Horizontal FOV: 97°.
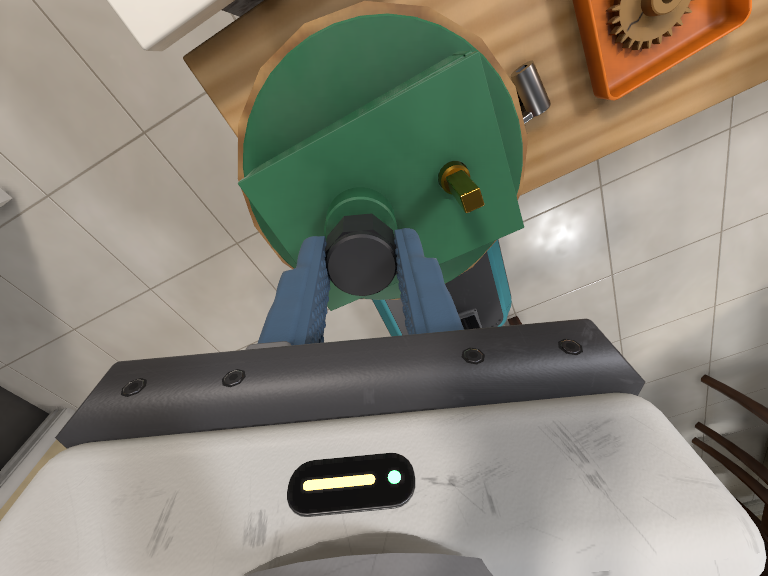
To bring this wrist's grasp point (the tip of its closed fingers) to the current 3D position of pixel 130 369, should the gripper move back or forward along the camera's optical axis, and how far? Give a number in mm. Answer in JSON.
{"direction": "back", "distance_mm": 87}

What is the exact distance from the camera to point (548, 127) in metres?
0.37

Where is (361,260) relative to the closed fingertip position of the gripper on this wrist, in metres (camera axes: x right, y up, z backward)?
(0.001, -0.006, 0.017)

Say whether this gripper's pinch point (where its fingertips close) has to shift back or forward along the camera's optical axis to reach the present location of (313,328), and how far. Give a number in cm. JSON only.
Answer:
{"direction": "back", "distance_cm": 5.3}

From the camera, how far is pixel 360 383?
6.8 centimetres

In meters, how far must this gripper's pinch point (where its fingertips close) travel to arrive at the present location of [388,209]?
0.03

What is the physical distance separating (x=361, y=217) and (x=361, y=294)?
3.5 cm

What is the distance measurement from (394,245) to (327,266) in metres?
0.03

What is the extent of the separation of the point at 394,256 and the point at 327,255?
1.13 inches

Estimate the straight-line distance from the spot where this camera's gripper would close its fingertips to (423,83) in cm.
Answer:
8.1

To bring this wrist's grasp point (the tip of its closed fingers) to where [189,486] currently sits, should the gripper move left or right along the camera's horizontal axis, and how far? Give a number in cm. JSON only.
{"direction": "left", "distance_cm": 1.9}

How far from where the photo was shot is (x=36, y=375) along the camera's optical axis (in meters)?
1.53

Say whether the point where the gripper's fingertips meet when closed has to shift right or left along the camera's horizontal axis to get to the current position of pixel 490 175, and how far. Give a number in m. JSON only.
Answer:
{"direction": "right", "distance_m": 0.067}

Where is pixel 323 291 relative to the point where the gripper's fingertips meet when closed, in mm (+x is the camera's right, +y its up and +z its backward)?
(-13, -19, 29)

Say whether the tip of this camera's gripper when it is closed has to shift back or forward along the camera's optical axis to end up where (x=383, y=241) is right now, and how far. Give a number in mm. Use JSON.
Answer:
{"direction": "back", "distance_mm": 20}

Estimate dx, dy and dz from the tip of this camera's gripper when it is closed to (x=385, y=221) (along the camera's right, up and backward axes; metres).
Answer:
(0.011, 0.016, -0.011)

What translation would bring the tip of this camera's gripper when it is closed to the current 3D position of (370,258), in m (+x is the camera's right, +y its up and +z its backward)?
(0.005, -0.005, 0.017)

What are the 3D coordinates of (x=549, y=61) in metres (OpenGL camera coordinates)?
(0.162, 0.221, -0.333)

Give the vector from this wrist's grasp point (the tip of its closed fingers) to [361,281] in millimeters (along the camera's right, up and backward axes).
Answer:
(1, -15, 11)

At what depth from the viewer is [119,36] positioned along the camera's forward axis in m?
0.89
